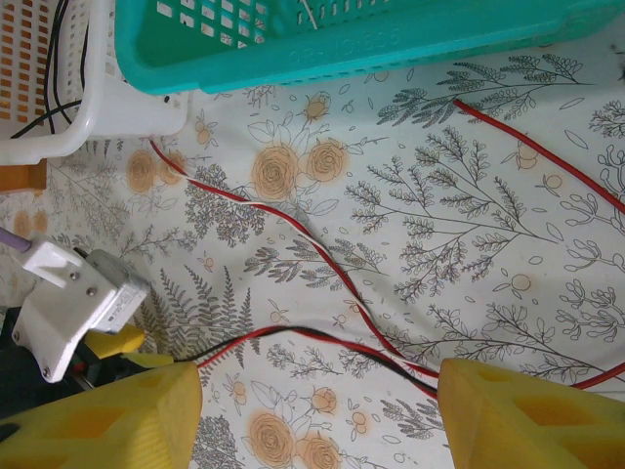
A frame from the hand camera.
In the gripper's frame, the teal basket near (157, 41) sits relative to its pointing line, up or down, at 8.0 centimetres up.
In the gripper's frame, the white basket near (113, 109) sits relative to its pointing line, up or down, at 4.3 centimetres up.
The camera's distance to the white basket near (113, 109) comes out to 23.1 centimetres.
To grasp the teal basket near (157, 41), the jaws have to slide left.
